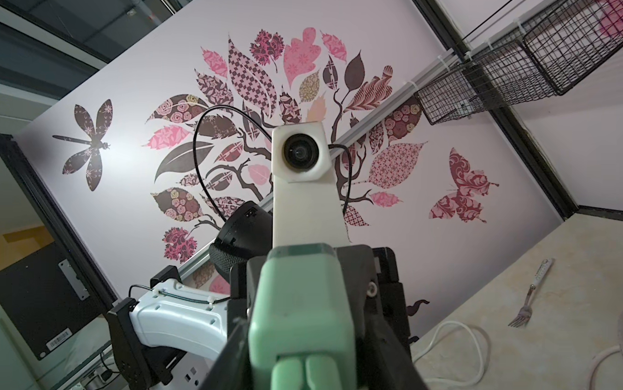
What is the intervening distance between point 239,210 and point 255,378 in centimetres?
19.7

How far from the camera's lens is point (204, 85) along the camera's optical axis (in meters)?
0.75

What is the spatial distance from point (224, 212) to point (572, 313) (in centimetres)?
70.7

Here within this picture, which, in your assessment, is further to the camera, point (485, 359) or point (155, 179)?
point (155, 179)

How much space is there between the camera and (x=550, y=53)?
0.53m

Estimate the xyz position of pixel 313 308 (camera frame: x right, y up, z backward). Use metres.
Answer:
(0.000, -0.025, -0.078)

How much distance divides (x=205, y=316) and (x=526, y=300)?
0.58 metres

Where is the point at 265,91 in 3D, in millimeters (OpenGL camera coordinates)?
(-116, 246, -755)

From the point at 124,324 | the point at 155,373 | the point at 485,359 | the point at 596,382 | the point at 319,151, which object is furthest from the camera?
the point at 485,359

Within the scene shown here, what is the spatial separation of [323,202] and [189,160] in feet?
2.15

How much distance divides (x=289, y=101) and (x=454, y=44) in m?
0.43

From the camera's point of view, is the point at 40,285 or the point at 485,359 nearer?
the point at 485,359

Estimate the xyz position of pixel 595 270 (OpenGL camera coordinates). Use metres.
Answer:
(0.506, -0.122, -0.576)

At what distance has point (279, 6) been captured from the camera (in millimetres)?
735

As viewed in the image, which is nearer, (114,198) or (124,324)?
(124,324)

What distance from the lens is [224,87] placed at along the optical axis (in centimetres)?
75.0

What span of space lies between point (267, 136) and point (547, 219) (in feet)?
2.39

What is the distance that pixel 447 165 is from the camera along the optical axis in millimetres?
782

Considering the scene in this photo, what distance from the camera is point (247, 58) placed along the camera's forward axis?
29.34 inches

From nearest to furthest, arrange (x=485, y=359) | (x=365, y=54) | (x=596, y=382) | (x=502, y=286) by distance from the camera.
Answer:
(x=596, y=382) < (x=485, y=359) < (x=502, y=286) < (x=365, y=54)

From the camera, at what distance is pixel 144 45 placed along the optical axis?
2.405 feet

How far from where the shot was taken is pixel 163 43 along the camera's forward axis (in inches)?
28.90

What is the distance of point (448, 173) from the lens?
784mm
